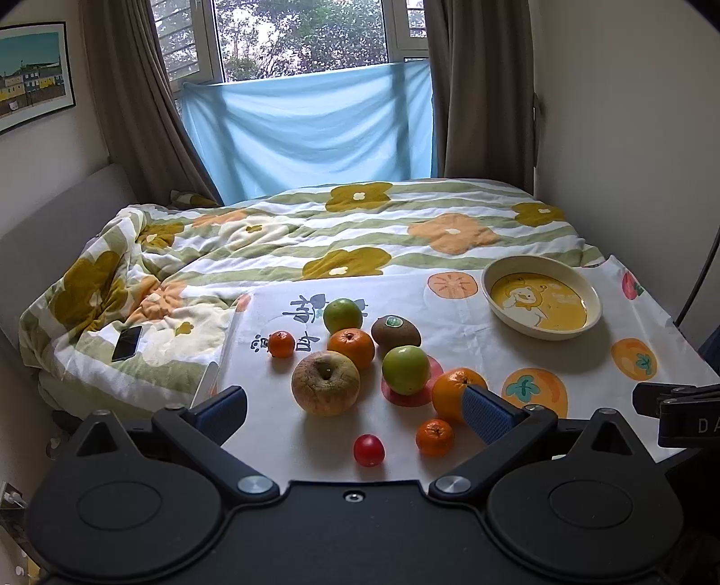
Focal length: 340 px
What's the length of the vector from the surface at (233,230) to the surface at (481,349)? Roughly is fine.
Roughly 105 centimeters.
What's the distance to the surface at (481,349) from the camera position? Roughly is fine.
Roughly 42 centimeters from the viewpoint.
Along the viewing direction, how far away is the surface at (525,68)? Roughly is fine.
It's roughly 112 centimeters from the lens.
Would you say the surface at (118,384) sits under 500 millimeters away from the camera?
no
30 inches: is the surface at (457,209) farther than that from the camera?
yes
